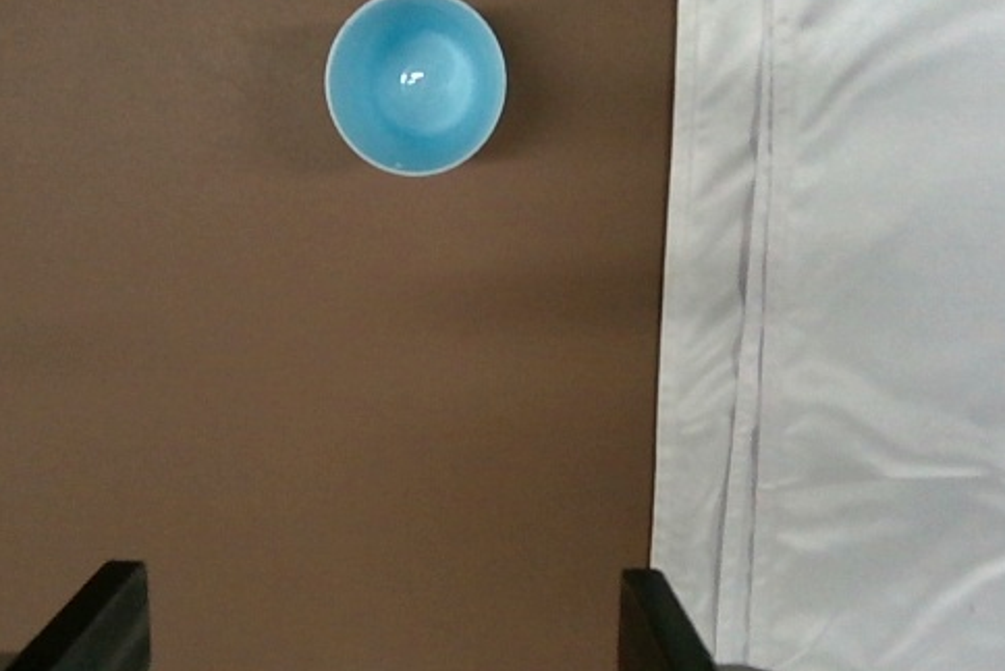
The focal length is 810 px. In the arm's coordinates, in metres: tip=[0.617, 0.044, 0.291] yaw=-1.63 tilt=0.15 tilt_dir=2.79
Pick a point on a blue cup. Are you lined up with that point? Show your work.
Blue cup: pixel (414, 75)
Spot straight below the gripper: (439, 295)
Error right in the picture ~ -0.011 m
Error up in the picture ~ 0.118 m
Picture right, in the arm's axes = (cos(yaw), sin(yaw)) = (cos(-1.63), sin(-1.63)) = (-0.059, -0.998)
Picture up, in the arm's axes = (-sin(yaw), cos(yaw)) = (0.998, -0.059)
Move = error right * picture right + error up * picture up = -0.011 * (-0.059, -0.998) + 0.118 * (0.998, -0.059) = (0.118, 0.004) m
New position = tip + move = (0.617, 0.044) + (0.118, 0.004) = (0.735, 0.048) m
Distance to move = sqrt(0.118**2 + 0.004**2) = 0.118 m
Lined up (within 0.02 m)? 0.118 >= 0.02, so no
